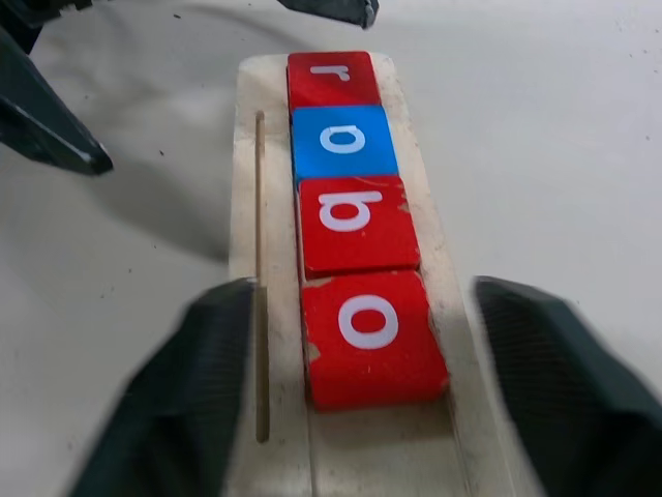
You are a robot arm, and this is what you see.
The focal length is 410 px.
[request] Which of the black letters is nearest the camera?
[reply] The letters are white, not black, and the nearest one is an "o".
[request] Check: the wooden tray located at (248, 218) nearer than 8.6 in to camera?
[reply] yep
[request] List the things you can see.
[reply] Four letter blocks, a wooden tray, dark gripper fingers, a pale surface
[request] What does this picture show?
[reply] Three red blocks and one blue block with white letters sit in a row in a light wooden tray on a pale surface, with dark gripper parts around the edges.
